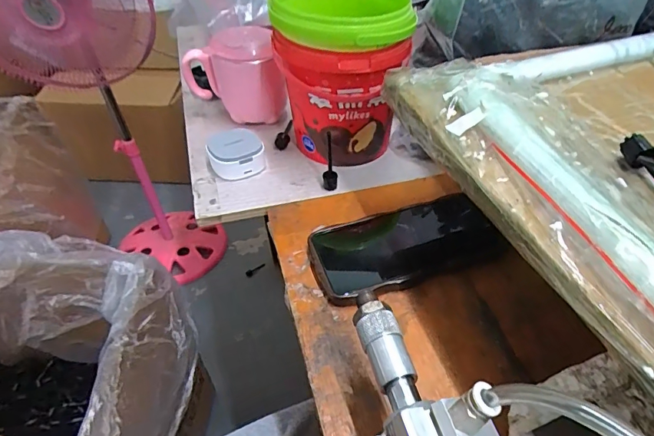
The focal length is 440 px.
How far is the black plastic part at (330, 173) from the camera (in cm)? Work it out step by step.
Edges: (330, 131), (330, 191)
Actual size ≈ 5.8 cm
Size in the image = 191 − 131 = 60 px
Depth = focal length × actual size ÷ size in the image = 440 × 5.8 ÷ 60 = 42.5 cm
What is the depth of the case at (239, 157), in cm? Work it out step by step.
Edges: (206, 155), (265, 155)
Actual size ≈ 6.1 cm
Size in the image = 265 − 206 = 59 px
Depth = focal length × actual size ÷ size in the image = 440 × 6.1 ÷ 59 = 45.5 cm
